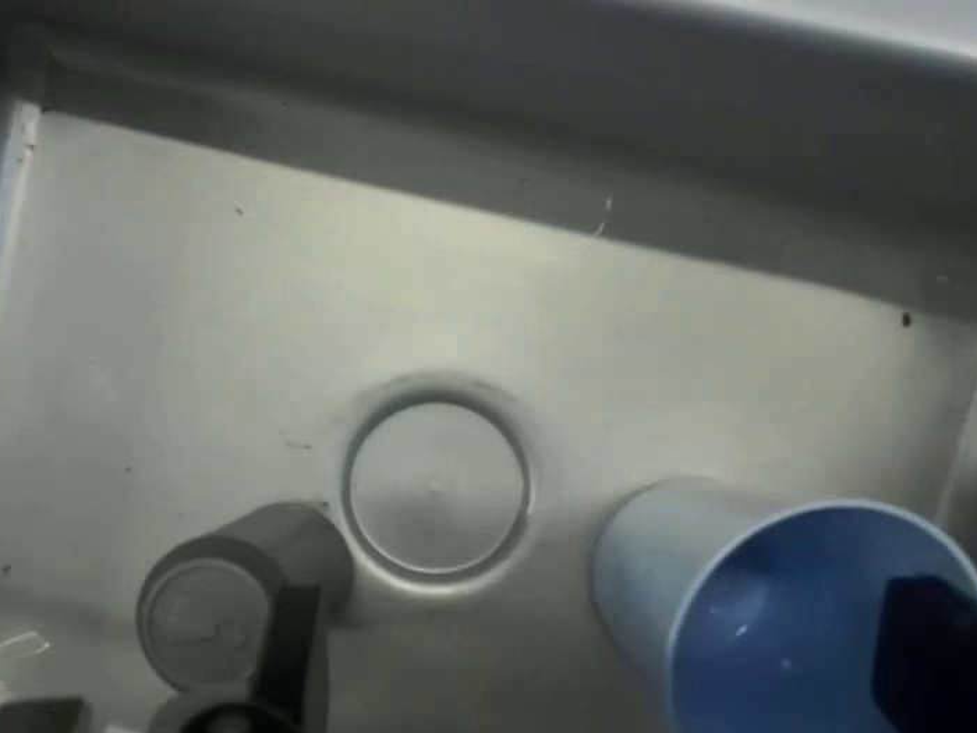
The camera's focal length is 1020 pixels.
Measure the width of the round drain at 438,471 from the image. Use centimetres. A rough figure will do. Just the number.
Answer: 4
